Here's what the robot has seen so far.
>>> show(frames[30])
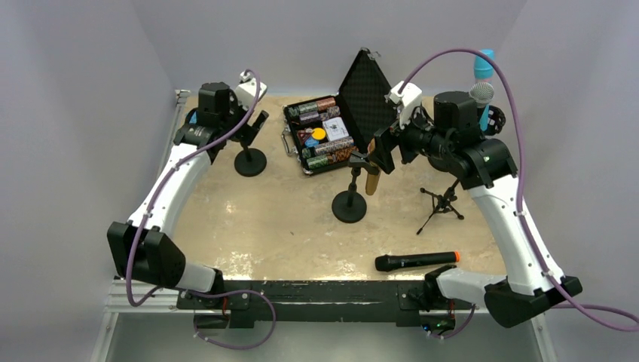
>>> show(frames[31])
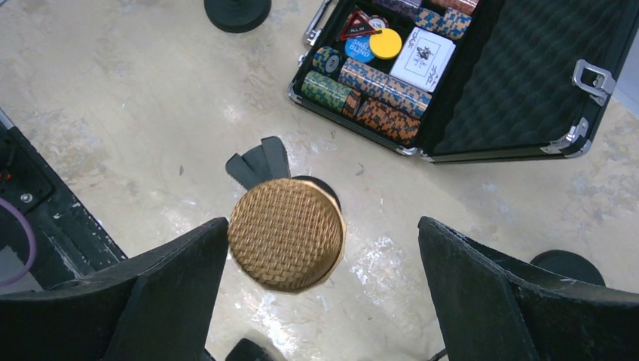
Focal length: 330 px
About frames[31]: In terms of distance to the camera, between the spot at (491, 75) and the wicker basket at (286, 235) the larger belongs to the spot at (491, 75).
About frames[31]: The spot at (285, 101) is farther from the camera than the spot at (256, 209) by 38.6 cm.
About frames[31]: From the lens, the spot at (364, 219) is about 48.1 cm away.
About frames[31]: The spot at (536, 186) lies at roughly 48.6 cm from the camera.
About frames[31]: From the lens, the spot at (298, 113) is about 51.0 cm away.
